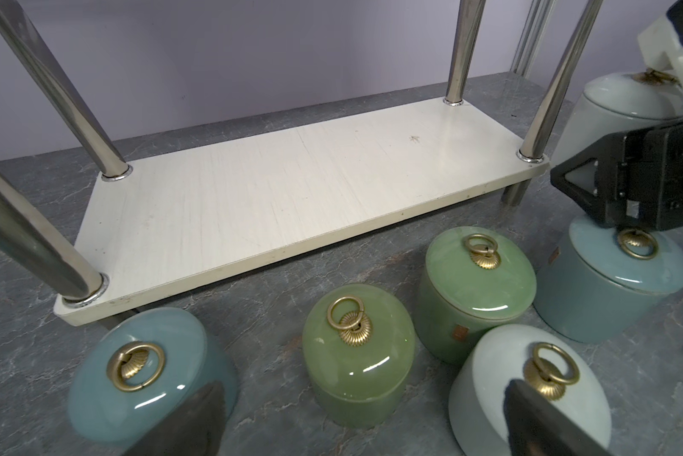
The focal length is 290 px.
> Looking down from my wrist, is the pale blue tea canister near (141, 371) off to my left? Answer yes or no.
yes
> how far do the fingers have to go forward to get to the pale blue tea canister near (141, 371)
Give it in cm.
about 5.1 cm
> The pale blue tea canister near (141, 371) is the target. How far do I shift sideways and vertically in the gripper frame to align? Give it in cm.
12.5 cm left, 5.2 cm down
